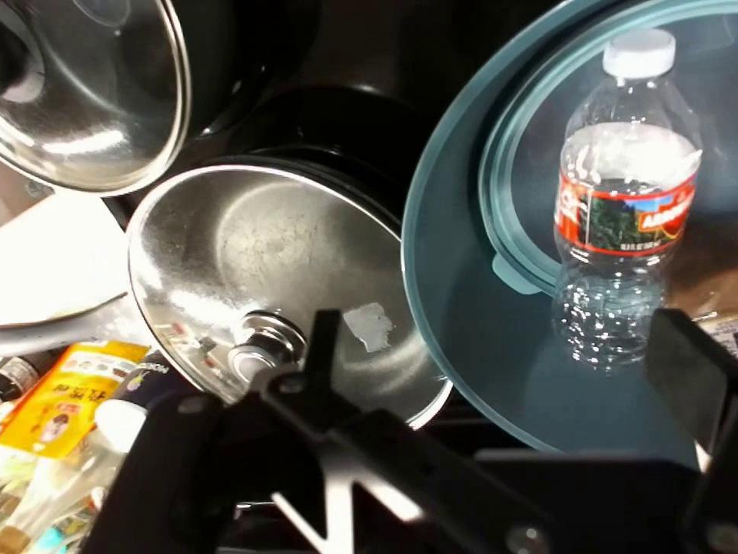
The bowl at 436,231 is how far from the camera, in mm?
319 mm.

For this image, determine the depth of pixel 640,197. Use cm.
25.2 cm.

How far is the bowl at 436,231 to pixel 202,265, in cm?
24.8 cm.

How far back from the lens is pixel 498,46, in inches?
14.0 in.

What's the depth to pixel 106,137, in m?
0.396 m.

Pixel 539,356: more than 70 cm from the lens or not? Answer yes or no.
No.

